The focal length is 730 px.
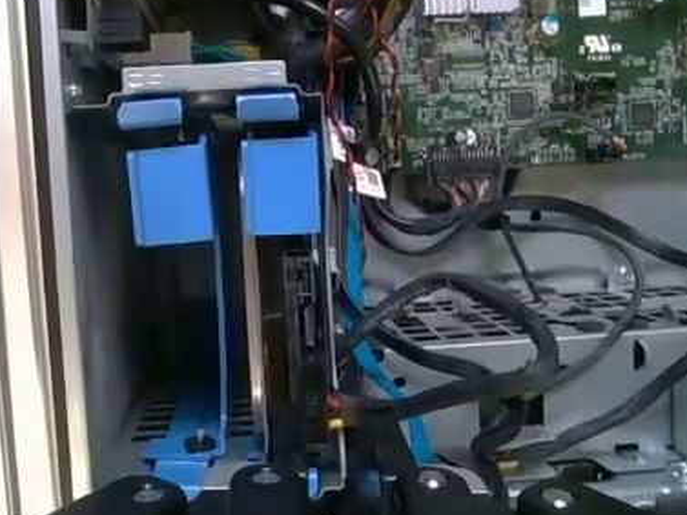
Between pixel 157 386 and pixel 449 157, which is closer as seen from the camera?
pixel 157 386

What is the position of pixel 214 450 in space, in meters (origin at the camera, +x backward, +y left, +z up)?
(-0.227, 0.041, -0.060)

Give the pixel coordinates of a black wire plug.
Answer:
[332,410]

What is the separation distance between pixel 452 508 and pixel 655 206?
30.5cm

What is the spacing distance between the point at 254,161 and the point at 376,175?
10.9cm

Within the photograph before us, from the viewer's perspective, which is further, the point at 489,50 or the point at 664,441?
the point at 489,50

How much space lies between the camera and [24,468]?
1.135ft

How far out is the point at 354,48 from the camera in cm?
25.6

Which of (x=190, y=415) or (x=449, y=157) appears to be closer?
(x=190, y=415)

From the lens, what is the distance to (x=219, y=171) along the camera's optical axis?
20.7cm

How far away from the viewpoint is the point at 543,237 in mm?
362

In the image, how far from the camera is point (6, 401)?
342mm

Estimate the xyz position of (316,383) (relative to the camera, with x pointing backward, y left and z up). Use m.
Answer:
(-0.205, 0.008, -0.035)

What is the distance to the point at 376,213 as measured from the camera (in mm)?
344

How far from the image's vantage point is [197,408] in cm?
27.4

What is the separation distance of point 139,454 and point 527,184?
222mm

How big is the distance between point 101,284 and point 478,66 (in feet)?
0.672

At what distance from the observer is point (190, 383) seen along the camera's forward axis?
1.031 feet
